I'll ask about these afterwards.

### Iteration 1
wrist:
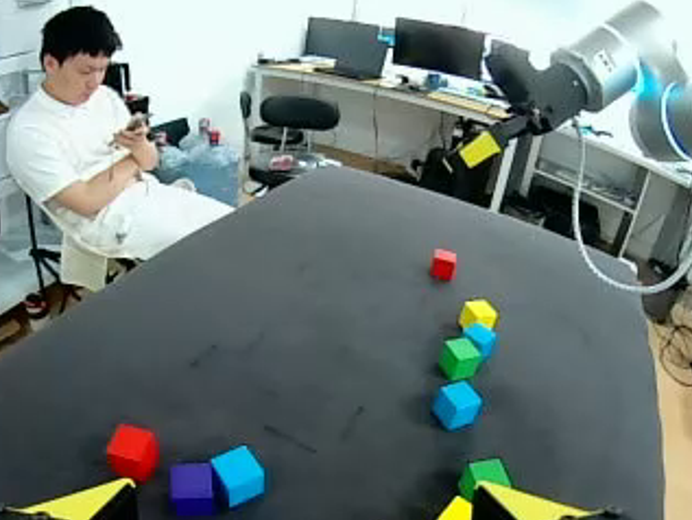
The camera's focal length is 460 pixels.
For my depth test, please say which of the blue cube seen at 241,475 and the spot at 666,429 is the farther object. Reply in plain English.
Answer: The spot at 666,429, it's more distant.
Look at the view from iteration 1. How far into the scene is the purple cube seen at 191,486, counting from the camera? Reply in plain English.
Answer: I'd estimate 0.28 metres.

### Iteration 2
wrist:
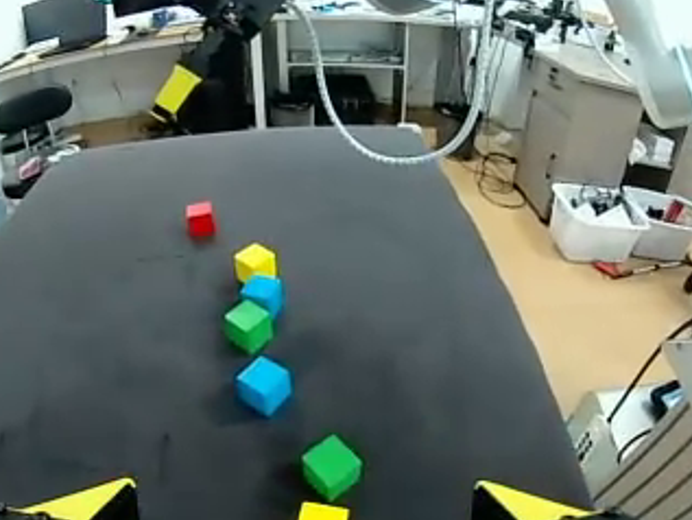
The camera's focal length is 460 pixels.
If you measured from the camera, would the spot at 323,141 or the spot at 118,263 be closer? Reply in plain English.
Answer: That's the spot at 118,263.

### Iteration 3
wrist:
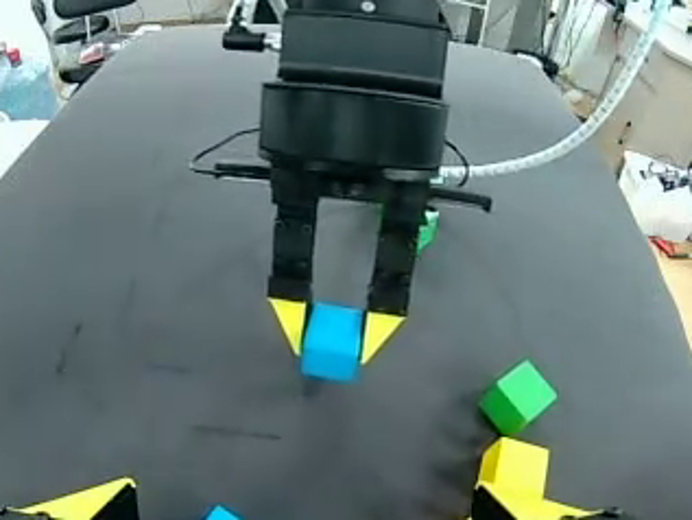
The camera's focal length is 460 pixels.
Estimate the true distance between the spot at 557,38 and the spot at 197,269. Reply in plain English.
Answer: I get 2.74 metres.
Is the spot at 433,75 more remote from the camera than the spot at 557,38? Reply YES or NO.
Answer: NO
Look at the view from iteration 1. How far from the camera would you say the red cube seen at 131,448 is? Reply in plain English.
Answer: Its depth is about 0.30 metres.
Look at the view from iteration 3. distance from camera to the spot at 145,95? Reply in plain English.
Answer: 0.51 metres, roughly.

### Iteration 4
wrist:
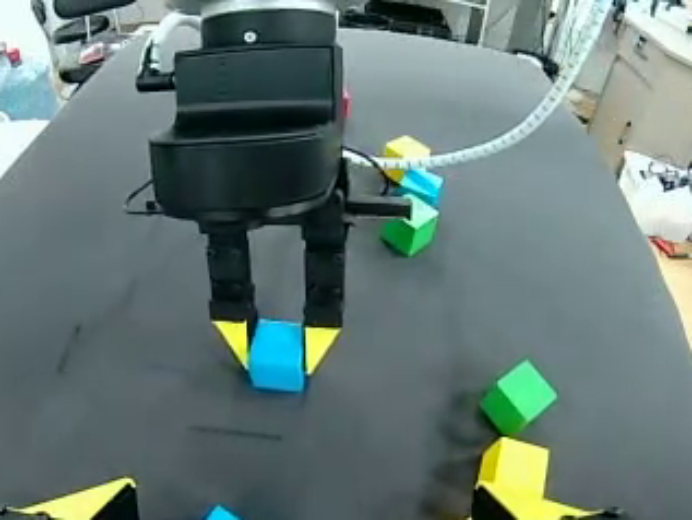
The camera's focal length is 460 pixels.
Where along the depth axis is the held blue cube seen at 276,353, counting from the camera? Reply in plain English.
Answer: The depth is 0.25 metres.
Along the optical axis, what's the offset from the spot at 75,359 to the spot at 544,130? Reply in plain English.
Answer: Something like 0.27 metres.

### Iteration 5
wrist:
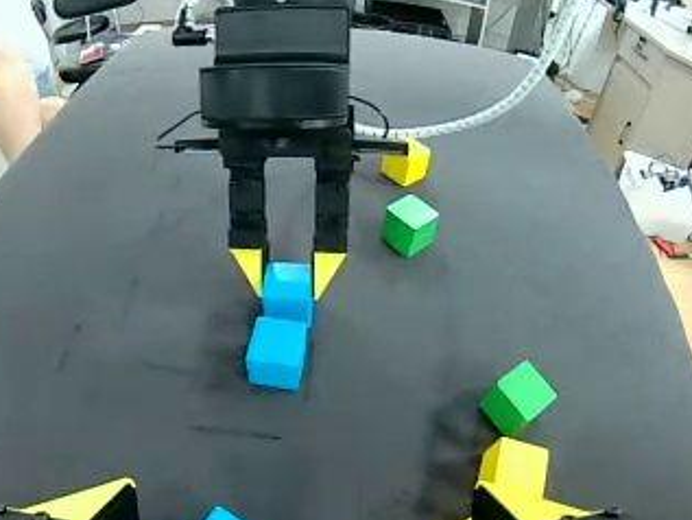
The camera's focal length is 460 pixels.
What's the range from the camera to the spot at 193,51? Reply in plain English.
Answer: About 0.61 metres.
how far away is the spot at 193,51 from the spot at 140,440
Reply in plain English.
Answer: Approximately 0.58 metres.
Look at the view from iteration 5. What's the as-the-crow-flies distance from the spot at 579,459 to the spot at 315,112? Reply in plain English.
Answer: Around 0.25 metres, point to point.
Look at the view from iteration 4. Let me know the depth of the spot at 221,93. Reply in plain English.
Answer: Its depth is about 0.18 metres.
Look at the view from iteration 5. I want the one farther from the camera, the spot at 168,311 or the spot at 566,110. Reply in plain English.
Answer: The spot at 566,110 is the more distant one.
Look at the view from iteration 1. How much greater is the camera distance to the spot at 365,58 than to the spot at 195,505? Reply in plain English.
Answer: The spot at 365,58 is farther by 2.73 metres.
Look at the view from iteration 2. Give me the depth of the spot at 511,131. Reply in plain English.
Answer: Around 2.80 metres.
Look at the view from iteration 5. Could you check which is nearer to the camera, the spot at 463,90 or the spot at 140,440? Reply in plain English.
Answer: Should be the spot at 140,440.
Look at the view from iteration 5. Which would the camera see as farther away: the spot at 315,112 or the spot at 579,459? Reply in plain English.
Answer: Farther: the spot at 579,459
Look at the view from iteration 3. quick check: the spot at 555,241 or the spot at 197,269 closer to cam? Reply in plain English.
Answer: Should be the spot at 197,269.
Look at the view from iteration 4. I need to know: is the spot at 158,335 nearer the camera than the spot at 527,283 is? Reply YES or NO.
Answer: YES
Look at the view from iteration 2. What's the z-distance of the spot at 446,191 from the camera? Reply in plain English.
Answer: About 0.65 metres from the camera.
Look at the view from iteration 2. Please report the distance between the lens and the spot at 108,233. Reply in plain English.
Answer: That's 0.55 metres.
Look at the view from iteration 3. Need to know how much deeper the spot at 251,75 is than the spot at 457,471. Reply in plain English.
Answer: About 0.31 metres further away.
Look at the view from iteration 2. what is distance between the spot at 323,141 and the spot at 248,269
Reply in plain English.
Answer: 0.38 metres or so.
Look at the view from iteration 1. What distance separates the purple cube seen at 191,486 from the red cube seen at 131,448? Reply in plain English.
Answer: Estimated: 0.06 metres.
